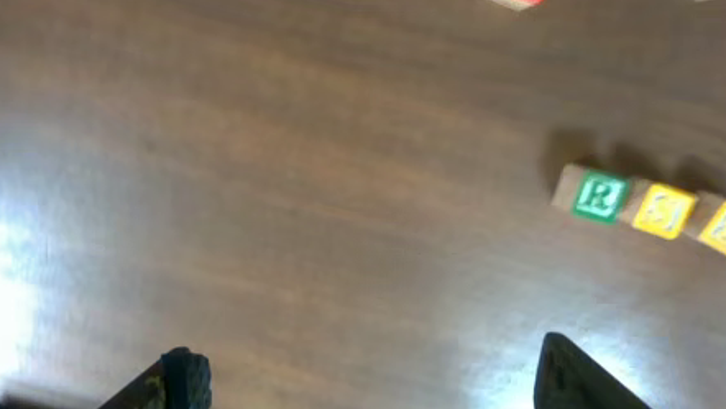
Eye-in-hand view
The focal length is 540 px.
(1) distance from camera to point <319, 138>? Give it in cm.
Solution: ~36.0 cm
(2) What's the distance to point <442, 337> from the camera position? Give it in cm.
Solution: ~39.8 cm
(3) What is the distance between point <156, 161> and point <219, 105>, measured point to point? Give it in cm.
Solution: ~5.9 cm
(4) What distance is point <248, 301> from the camera at? Give it in cm.
Solution: ~38.9 cm
(5) Tell me the distance between the camera and point <314, 0>. Give it in cm.
Solution: ~33.8 cm
(6) Based on this photo, what's the distance between point <248, 301> and point <496, 115>? Give it in cm.
Solution: ~21.8 cm
